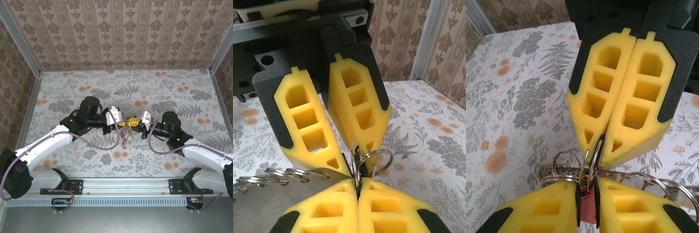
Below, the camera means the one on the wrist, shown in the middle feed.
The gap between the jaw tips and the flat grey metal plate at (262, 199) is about 0.05 m.
